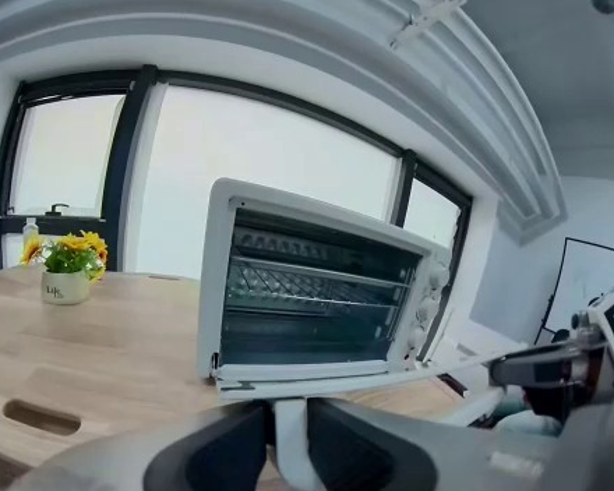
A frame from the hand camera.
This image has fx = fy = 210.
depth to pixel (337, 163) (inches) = 52.2
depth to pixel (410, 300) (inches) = 13.9
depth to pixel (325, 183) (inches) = 51.5
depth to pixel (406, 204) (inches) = 58.1
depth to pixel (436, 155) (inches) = 54.4
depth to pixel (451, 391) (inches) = 13.4
